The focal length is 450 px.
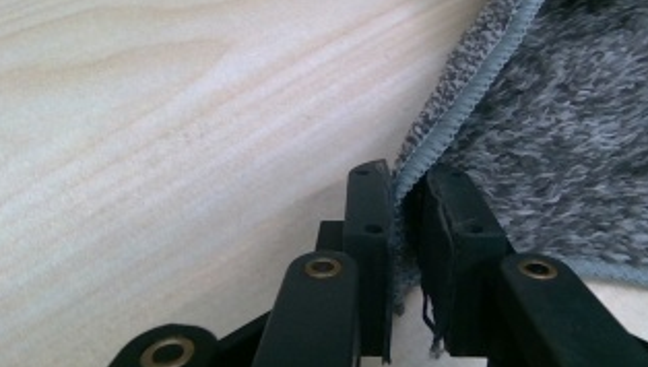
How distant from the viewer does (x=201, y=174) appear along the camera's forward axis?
118 mm

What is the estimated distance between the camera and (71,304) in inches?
4.11

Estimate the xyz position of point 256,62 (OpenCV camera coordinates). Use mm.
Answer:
(-19, -35, 132)

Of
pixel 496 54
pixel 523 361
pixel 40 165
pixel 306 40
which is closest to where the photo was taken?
pixel 523 361

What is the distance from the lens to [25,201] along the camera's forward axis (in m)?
0.112

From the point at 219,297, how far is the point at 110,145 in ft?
0.159

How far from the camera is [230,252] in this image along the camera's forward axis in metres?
0.111

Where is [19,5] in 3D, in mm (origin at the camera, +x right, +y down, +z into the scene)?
(-85, -50, 133)

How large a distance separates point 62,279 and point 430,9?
129 millimetres

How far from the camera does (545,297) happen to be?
2.38 inches

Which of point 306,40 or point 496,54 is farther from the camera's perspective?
point 306,40

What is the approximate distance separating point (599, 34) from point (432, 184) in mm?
96

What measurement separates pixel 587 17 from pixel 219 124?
0.402 ft

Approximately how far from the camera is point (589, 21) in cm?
13.9

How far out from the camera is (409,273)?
96 millimetres

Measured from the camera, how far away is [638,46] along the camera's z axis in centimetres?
13.7

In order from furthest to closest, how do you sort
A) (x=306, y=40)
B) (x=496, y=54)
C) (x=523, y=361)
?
(x=306, y=40)
(x=496, y=54)
(x=523, y=361)

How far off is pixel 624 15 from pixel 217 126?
0.462 ft

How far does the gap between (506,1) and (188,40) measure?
0.088 metres

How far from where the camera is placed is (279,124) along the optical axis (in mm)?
125

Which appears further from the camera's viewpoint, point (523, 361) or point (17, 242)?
point (17, 242)

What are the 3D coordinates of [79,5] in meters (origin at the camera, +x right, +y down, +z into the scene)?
(-0.070, -0.051, 0.135)

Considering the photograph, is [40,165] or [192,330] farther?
[40,165]
